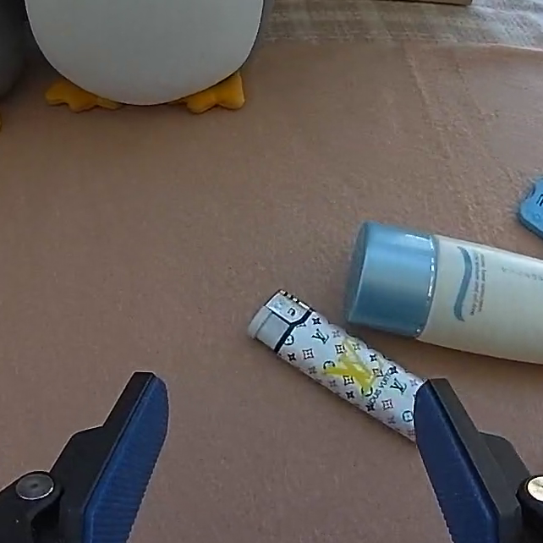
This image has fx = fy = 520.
Operator: Viewed from the camera, which direction does the white sunscreen bottle at column 440, row 290 move if it trades places with the patterned tube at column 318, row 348: right or left?
a) right
b) left
Robot: b
Operator: If the patterned tube rolls and bumps the white sunscreen bottle at column 440, row 290, does the white sunscreen bottle at column 440, row 290 get pushed right or left as the camera sees it?
a) left
b) right
Robot: b
Operator: If this picture were projected onto a screen, which side would the grey cap at column 393, row 271 be on for the audience in front: left or right?
a) left
b) right
Robot: b
Operator: If this photo were rotated 360 degrees, which side would the grey cap at column 393, row 271 be on, left or right?
a) right
b) left
Robot: a
